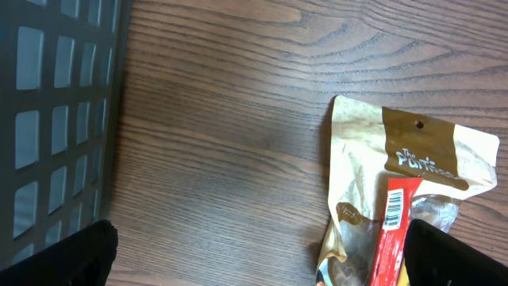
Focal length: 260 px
offset from gripper axis to the grey basket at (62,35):
Left: 9.8 cm and up: 6.5 cm.
hand lateral shift for the white barcode:
Right: 10.9 cm.
jaw tip to the tan snack pouch distance:
17.1 cm.
tool tip to the white barcode along axis:
9.0 cm.
